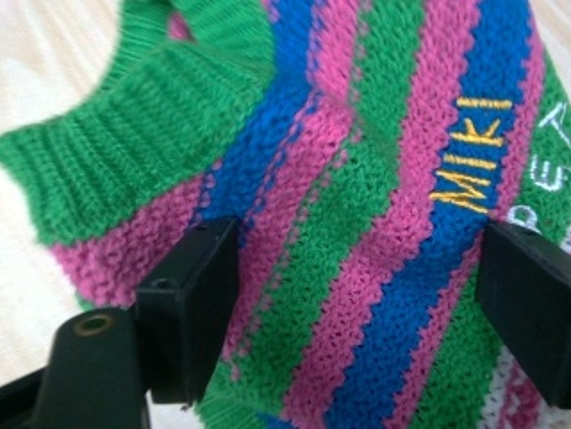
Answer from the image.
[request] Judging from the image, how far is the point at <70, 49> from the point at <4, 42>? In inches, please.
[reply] 1.0
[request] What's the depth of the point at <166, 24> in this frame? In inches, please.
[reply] 4.7
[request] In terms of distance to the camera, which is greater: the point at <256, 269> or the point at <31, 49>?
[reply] point at <31, 49>
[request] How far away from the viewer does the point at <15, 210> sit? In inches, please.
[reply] 5.4
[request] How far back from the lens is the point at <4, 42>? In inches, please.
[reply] 5.7
